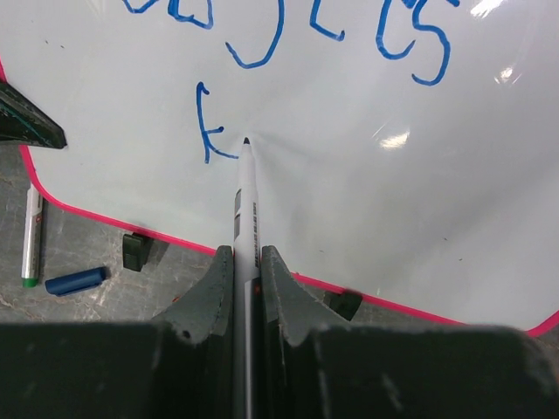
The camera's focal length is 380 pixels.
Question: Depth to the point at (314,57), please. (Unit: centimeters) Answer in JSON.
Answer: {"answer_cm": 16.1}

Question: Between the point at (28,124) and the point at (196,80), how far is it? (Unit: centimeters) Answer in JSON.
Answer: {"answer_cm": 11.0}

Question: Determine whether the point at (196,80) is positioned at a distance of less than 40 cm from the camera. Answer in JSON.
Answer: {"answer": true}

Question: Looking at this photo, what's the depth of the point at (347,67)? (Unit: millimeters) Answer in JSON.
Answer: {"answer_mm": 162}

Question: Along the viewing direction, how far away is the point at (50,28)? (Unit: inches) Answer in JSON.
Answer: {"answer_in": 6.8}

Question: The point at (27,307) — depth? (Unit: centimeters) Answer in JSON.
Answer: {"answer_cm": 27.2}

